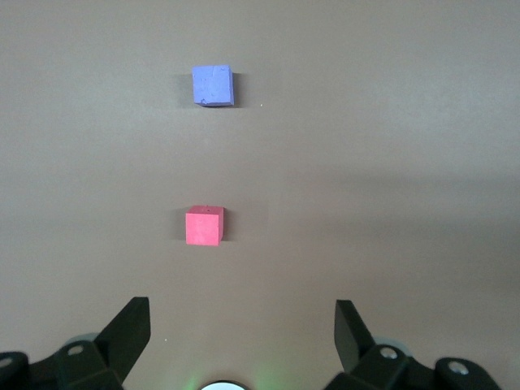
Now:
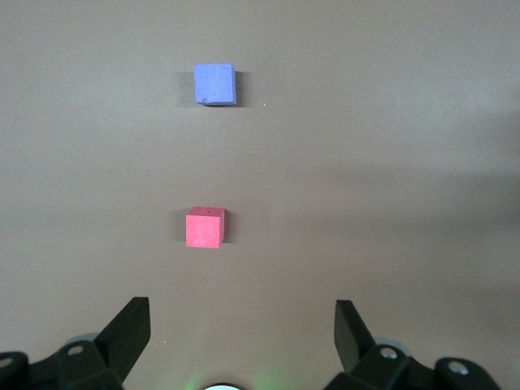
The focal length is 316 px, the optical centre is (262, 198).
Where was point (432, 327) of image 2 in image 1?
[429, 322]
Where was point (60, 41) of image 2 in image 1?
[62, 45]
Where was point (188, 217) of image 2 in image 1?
[187, 215]
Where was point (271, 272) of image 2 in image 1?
[270, 269]
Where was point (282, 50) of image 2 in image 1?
[278, 52]
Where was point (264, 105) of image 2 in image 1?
[261, 105]
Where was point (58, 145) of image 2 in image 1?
[61, 146]
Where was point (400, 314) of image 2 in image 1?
[397, 310]
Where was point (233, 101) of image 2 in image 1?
[231, 101]
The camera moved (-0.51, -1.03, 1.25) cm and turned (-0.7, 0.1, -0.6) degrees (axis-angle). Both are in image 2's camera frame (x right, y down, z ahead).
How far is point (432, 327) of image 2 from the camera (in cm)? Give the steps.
Match in image 1: (429, 322)
Lens distortion: small
With the camera's turn undone = (429, 322) rotated by (0.7, -0.1, 0.6) degrees = (426, 319)
Parallax in y = 319 - 327 = -8 px, too small to triangulate
Depth by eye ≈ 65.2 cm
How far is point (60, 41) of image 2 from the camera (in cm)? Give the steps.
Match in image 1: (62, 45)
Lens distortion: small
With the camera's turn undone = (62, 45) rotated by (0.7, -0.1, 0.6) degrees = (62, 38)
Parallax in y = 38 - 41 = -3 px, too small to triangulate
Depth by eye ≈ 54.7 cm
